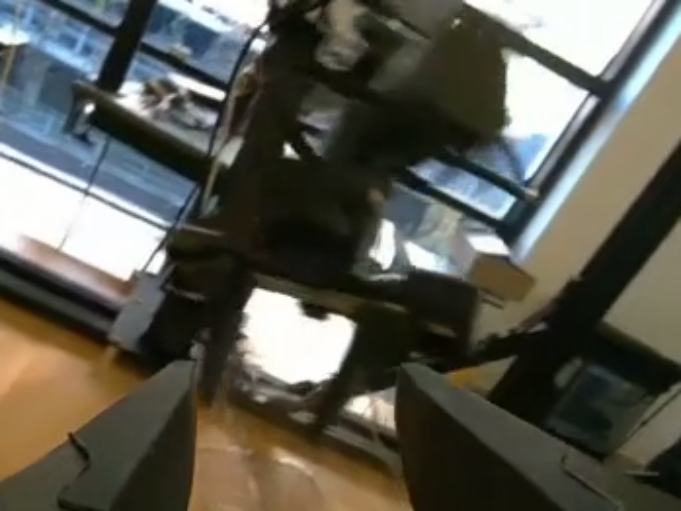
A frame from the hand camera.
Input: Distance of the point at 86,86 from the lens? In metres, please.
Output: 1.08 m
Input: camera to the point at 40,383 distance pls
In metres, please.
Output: 0.55 m
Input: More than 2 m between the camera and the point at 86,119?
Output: no
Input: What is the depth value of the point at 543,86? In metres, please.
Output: 3.64 m
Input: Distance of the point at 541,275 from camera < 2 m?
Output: no
